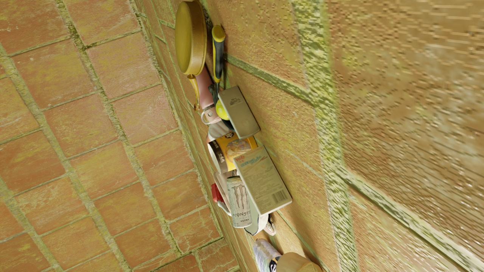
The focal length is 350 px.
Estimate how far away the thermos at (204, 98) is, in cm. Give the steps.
Edge pixels: (203, 68), (215, 123)
Actual span across the line of sight ≈ 18.4 cm
Span in pixels = √((215 - 203)² + (123 - 68)²) = 56 px
Distance from the camera = focal length × actual span / span in pixels = 350 × 18.4 / 56 = 115.0 cm
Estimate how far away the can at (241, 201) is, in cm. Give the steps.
Edge pixels: (235, 176), (243, 228)
Actual span across the line of sight ≈ 15.5 cm
Span in pixels = √((243 - 235)² + (228 - 176)²) = 53 px
Distance from the camera = focal length × actual span / span in pixels = 350 × 15.5 / 53 = 102.4 cm
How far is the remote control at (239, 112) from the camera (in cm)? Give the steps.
Edge pixels: (227, 88), (251, 136)
Actual span across the line of sight ≈ 13.1 cm
Span in pixels = √((251 - 227)² + (136 - 88)²) = 54 px
Distance from the camera = focal length × actual span / span in pixels = 350 × 13.1 / 54 = 84.9 cm
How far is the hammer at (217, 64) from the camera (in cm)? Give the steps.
Edge pixels: (219, 24), (215, 103)
Actual span across the line of sight ≈ 21.1 cm
Span in pixels = √((219 - 215)² + (103 - 24)²) = 79 px
Distance from the camera = focal length × actual span / span in pixels = 350 × 21.1 / 79 = 93.5 cm
